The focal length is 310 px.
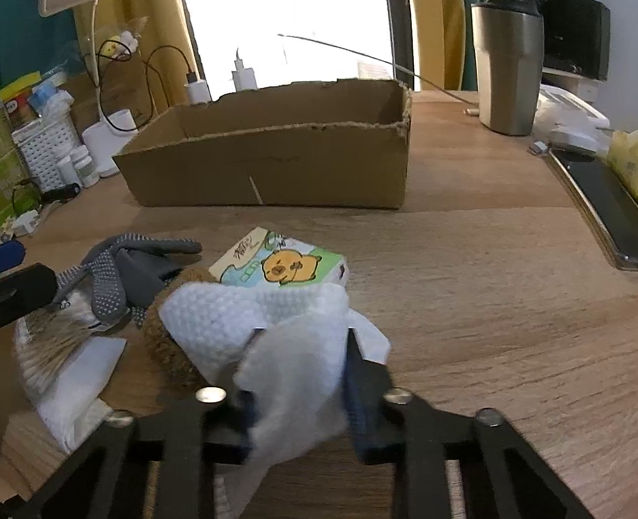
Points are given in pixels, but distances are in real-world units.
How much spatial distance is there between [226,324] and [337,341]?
0.052m

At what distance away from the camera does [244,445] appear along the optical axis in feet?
0.210

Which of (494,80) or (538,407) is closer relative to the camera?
(538,407)

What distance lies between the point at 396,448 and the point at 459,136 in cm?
32.9

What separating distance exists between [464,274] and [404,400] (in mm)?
116

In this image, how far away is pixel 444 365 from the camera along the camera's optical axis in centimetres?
13.1

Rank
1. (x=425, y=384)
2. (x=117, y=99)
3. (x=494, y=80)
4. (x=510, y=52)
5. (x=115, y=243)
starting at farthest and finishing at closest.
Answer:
(x=117, y=99) → (x=494, y=80) → (x=510, y=52) → (x=115, y=243) → (x=425, y=384)

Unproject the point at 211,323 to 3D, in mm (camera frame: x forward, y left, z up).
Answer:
(123, 45, -27)

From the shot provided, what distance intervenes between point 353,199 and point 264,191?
0.069 m

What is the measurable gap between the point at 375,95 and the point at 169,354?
0.274 metres

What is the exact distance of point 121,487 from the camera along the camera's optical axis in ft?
0.136

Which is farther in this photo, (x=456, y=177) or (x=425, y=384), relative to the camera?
(x=456, y=177)

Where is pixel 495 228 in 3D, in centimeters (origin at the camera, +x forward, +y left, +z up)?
(19.0, -12.4, 2.1)

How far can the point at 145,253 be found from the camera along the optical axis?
7.27 inches

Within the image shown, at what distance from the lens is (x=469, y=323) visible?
0.144 meters

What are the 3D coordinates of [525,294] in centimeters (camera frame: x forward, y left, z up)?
(14.8, -11.9, -2.0)

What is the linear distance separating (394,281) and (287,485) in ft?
0.392

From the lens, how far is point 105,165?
0.373 meters

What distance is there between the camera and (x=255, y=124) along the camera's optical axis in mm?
310

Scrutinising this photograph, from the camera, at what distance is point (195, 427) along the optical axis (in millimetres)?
62

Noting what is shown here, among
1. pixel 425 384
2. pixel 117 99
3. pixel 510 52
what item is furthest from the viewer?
pixel 117 99

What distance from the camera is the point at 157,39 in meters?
0.438

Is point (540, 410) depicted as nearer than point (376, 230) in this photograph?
Yes
